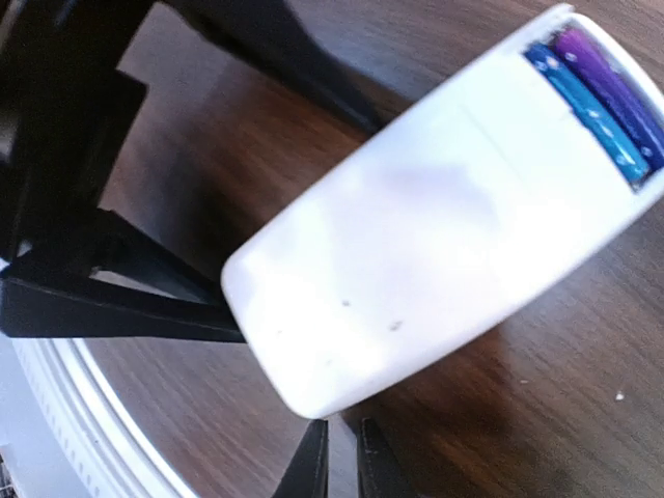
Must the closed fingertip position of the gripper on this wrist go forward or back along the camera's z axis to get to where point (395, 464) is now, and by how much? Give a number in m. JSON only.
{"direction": "back", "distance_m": 0.025}

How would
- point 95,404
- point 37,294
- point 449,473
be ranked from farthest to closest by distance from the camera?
point 95,404, point 449,473, point 37,294

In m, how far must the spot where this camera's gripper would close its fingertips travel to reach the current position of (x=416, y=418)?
0.02

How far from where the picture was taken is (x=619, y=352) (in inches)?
2.81

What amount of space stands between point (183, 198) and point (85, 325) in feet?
0.23

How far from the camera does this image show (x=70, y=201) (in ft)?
0.28

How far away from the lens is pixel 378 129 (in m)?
0.09

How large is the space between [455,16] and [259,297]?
104 mm

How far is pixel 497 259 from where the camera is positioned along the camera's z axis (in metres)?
0.07

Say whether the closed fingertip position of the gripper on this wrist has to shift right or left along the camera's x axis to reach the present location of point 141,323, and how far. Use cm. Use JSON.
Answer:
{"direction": "left", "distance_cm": 5.3}

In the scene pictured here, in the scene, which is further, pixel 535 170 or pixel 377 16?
pixel 377 16

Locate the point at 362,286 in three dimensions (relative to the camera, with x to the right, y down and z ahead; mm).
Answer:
(6, 9, 81)

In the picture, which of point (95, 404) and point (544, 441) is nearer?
point (544, 441)

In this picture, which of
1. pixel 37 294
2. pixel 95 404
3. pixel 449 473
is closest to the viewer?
pixel 37 294

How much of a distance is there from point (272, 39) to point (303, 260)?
5.2 centimetres

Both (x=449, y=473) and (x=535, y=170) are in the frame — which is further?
(x=449, y=473)

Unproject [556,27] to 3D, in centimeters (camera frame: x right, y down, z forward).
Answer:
(5.7, -5.7, 6.7)

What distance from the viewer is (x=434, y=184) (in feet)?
0.25

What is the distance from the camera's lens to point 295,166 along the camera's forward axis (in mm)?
110

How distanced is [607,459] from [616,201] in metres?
0.08

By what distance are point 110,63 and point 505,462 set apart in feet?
0.51

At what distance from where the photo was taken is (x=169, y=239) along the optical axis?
5.22 inches

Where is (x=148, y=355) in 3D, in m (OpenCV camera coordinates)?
(-0.085, 0.049, 0.138)

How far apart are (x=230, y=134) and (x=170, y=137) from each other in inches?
1.39

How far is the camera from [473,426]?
87mm

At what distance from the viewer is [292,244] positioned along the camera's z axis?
3.48 inches

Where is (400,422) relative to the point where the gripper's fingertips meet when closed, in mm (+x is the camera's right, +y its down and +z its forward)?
(17, -2, 3)
